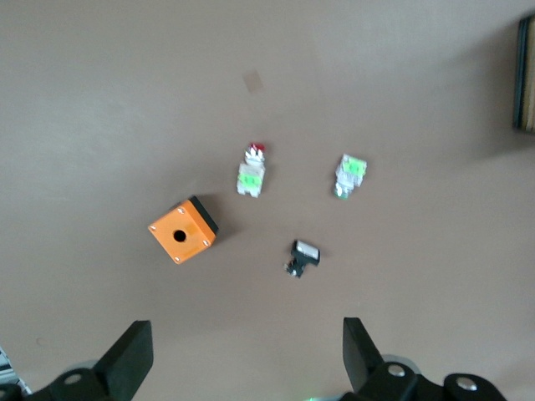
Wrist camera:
Would the tool's pointing direction hit within 3.7 cm of the red button @ (x=252, y=171)? (Y/N) -> N.
Quick check: fingertips to the red cap @ (x=257, y=147), along the approach axis, how far? Use cm. -> 35.5
how far is the hand from the orange box @ (x=181, y=230) at the finger tips
Use cm. -> 38.4
Robot, how far forward along the gripper's pointing direction is the red button @ (x=252, y=171) from your fingertips? Use cm. -> 35.4
Is moving up or moving down in the wrist cam view what aims the gripper at the red cap @ (x=257, y=147)? -> up
